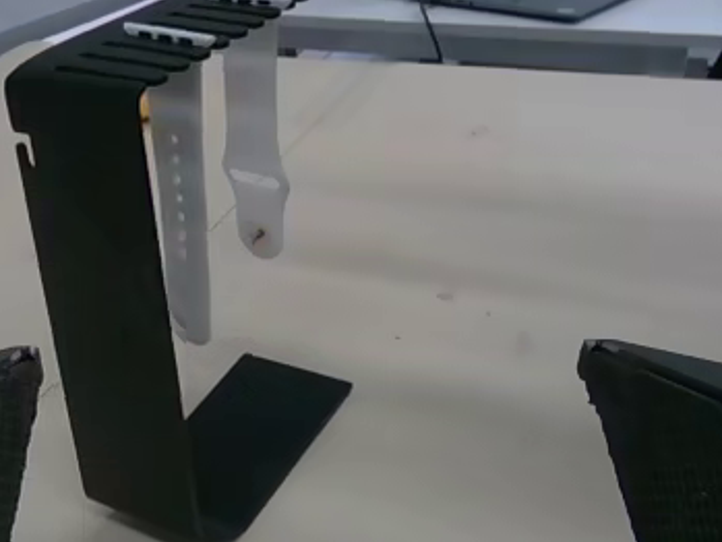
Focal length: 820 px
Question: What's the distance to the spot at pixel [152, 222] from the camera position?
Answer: 21 centimeters from the camera.

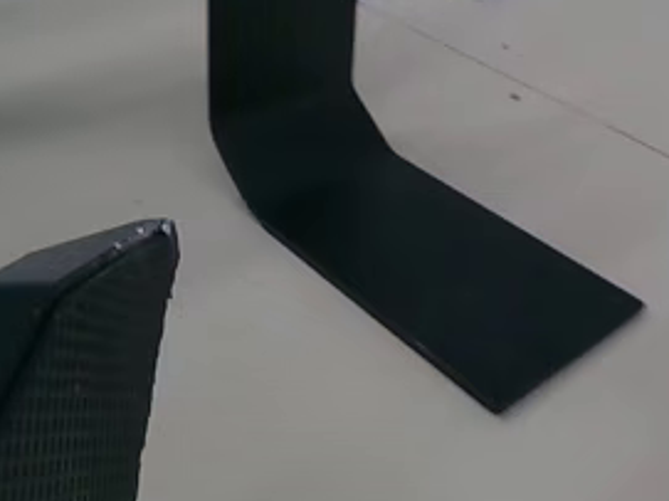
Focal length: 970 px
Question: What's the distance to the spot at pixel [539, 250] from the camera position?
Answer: 26 centimeters from the camera.

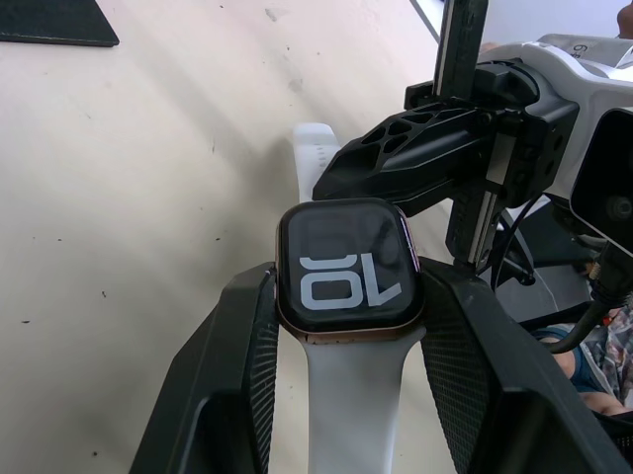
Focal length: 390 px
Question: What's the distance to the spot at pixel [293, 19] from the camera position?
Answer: 28 centimeters from the camera.

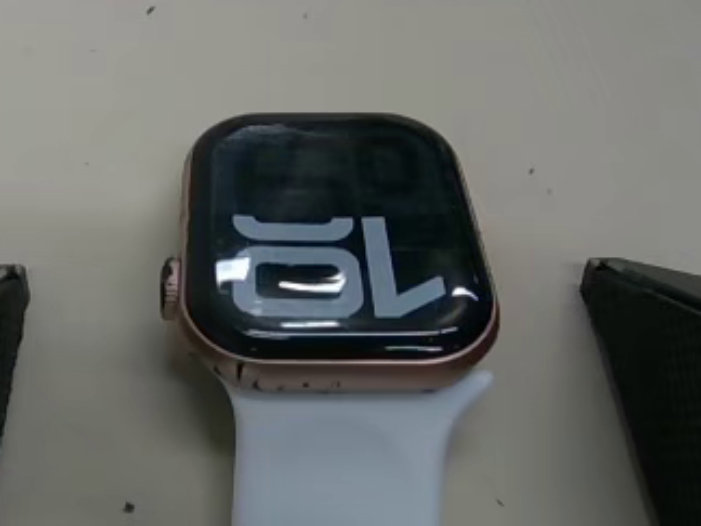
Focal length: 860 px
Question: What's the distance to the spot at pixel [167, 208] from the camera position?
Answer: 11 centimeters from the camera.

